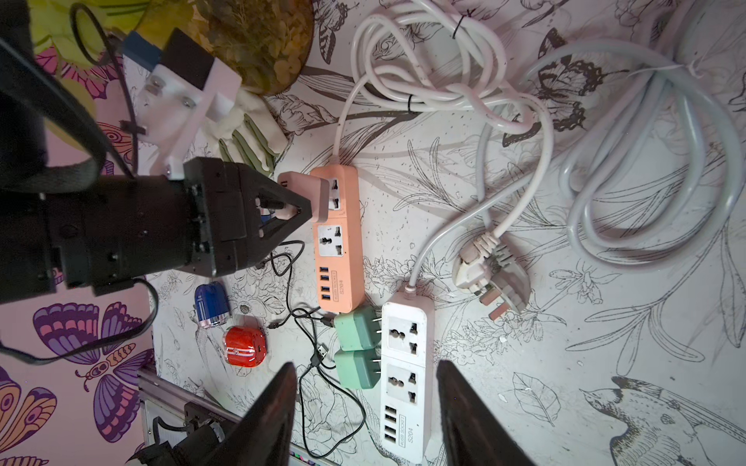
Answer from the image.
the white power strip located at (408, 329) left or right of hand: Right.
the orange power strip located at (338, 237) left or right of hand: Left.
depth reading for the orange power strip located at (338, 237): 30.0 cm.
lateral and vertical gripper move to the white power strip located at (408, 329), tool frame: Right by 4.1 cm; down by 11.7 cm.
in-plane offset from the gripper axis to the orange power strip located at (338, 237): Left by 3.4 cm; down by 5.4 cm.
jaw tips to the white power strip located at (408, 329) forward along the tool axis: 13.4 cm.
